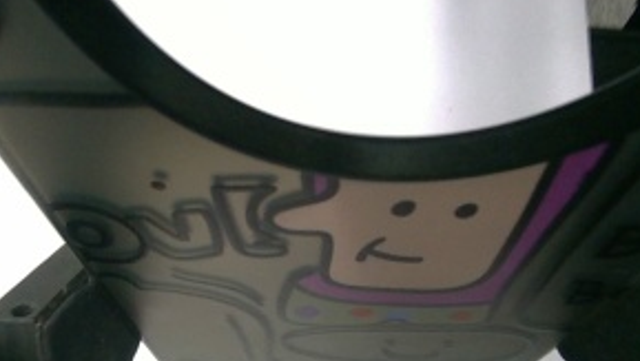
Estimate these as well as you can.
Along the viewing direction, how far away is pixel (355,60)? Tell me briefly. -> Measured from the camera, pixel (355,60) is 19.5 centimetres away.
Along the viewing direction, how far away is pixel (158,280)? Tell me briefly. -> Measured from the camera, pixel (158,280) is 6.6 centimetres away.
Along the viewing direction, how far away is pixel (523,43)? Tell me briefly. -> Measured from the camera, pixel (523,43) is 19.7 centimetres away.
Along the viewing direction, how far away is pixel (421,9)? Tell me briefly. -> Measured from the camera, pixel (421,9) is 20.1 centimetres away.
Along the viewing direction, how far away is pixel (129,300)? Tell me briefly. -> Measured from the camera, pixel (129,300) is 7.3 centimetres away.
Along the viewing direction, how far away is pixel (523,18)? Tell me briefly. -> Measured from the camera, pixel (523,18) is 20.0 centimetres away.
